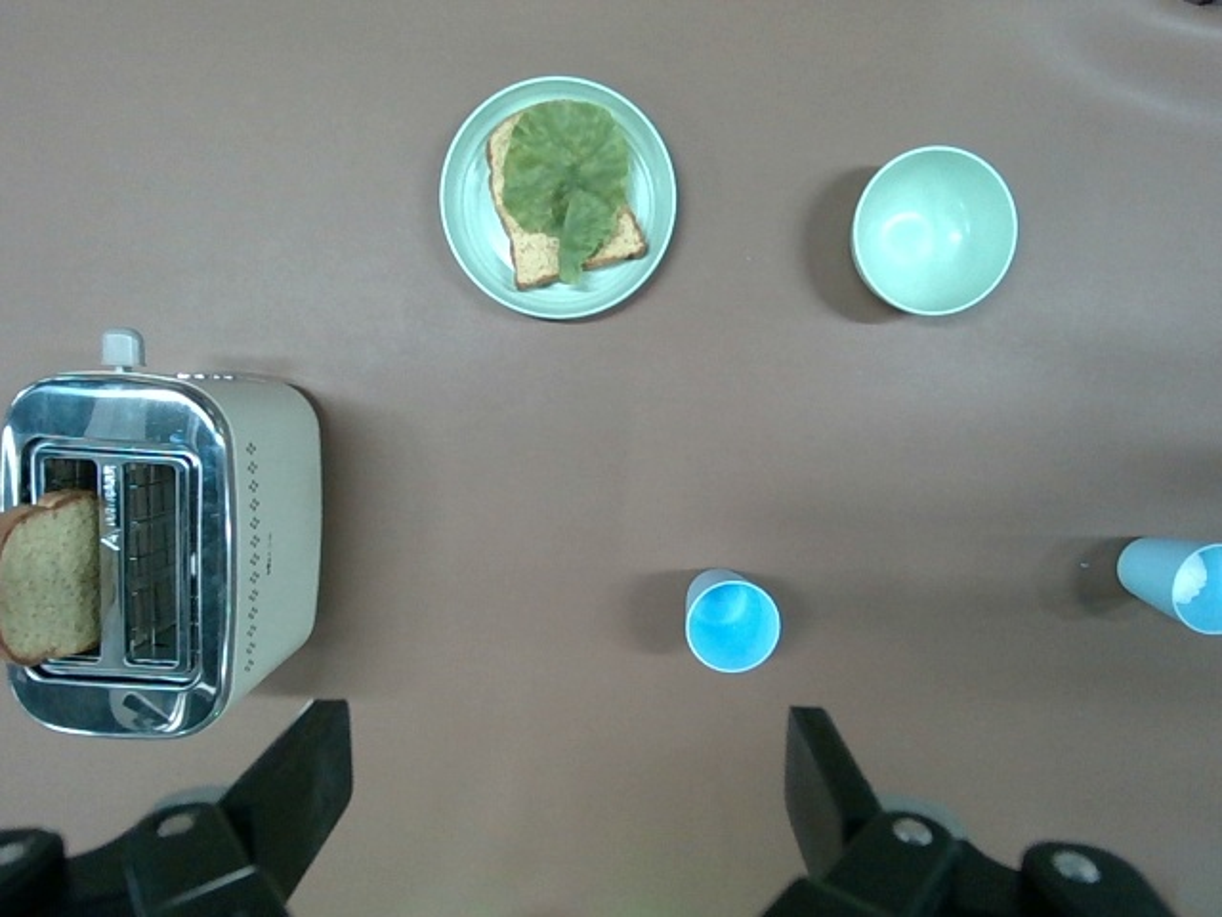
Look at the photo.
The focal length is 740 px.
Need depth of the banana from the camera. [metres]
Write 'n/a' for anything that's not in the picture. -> n/a
Find the pale green bowl and give the pixel. Write 'n/a' for anything that's not in the picture. -> (x=934, y=232)
Where in the image do you see a toaster, and how far from the camera (in metres)? Write 'n/a' for anything that's not in the picture. -> (x=266, y=554), 0.550 meters
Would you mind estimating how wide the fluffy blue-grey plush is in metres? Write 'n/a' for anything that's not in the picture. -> n/a
